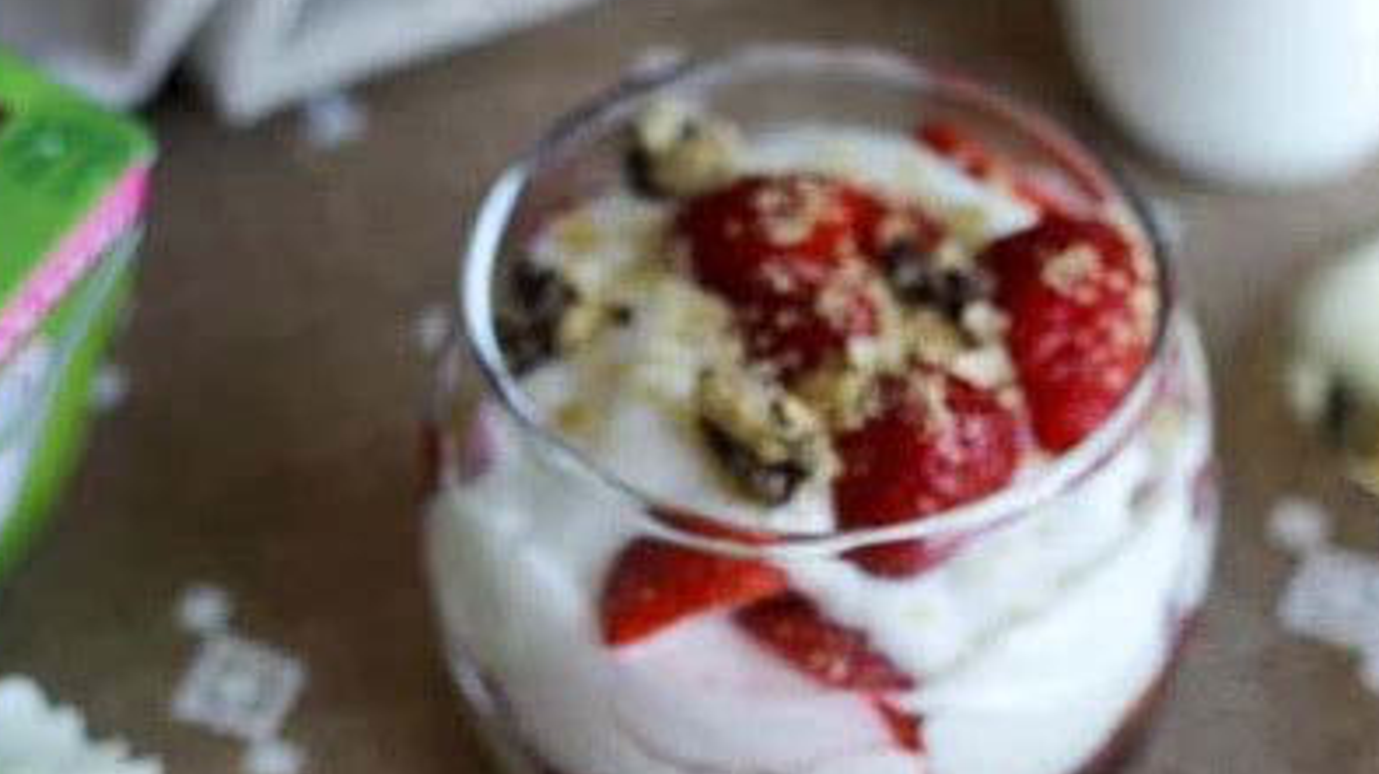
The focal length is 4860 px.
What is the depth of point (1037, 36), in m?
0.67
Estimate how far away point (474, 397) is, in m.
0.54
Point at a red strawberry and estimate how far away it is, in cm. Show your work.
Position in the image: (1072, 320)
Edge pixels: (1065, 215), (1079, 439)
Size in the image = √((1079 - 1065)² + (439 - 215)²) = 224 px
Real size ≈ 2.5 cm
Depth = focal length · real size / size in the image = 4860 · 2.5 / 224 = 54.2 cm
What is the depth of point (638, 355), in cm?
53.4
